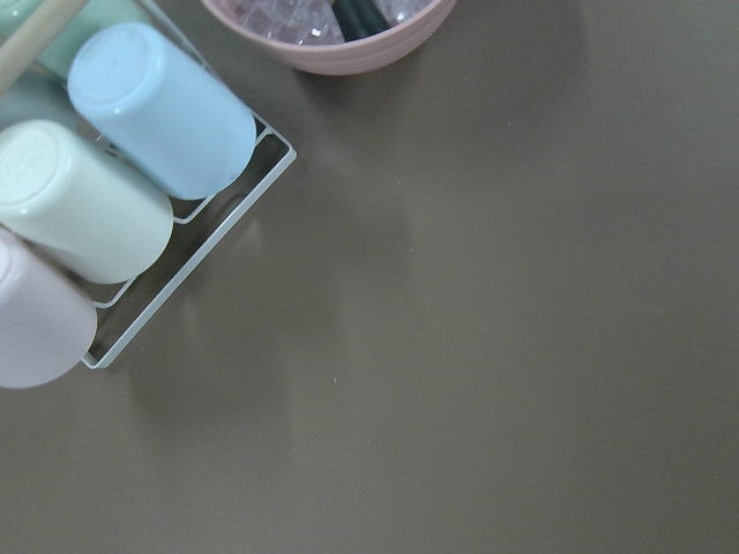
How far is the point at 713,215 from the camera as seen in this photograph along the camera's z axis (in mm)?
362

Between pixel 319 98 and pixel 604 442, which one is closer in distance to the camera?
pixel 604 442

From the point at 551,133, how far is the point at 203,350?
11.66 inches

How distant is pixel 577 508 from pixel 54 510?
1.226 feet

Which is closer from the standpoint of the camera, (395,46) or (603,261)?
(395,46)

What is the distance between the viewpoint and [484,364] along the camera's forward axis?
0.369 metres

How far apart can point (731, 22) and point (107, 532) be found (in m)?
0.577

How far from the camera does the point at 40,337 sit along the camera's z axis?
10.34 inches

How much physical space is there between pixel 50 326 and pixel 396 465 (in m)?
0.230

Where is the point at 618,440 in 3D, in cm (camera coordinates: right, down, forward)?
(16.3, 10.5, 35.3)

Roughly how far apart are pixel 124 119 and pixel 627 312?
1.062 feet

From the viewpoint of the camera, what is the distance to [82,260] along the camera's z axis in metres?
0.273

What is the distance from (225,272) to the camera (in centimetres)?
40.0

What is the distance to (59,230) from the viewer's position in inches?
9.98

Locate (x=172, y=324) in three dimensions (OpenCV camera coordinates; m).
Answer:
(-0.147, 0.033, 0.401)

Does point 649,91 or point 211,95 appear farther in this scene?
point 649,91

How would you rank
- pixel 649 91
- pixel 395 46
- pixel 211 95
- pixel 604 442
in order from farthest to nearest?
pixel 649 91 → pixel 604 442 → pixel 395 46 → pixel 211 95

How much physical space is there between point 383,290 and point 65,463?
0.271 m

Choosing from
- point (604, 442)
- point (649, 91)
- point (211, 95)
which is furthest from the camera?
point (649, 91)

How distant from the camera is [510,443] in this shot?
1.184ft

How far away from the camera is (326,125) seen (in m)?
0.404

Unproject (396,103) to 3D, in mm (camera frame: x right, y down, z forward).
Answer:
(20, -132, 399)

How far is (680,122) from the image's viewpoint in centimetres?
37.2
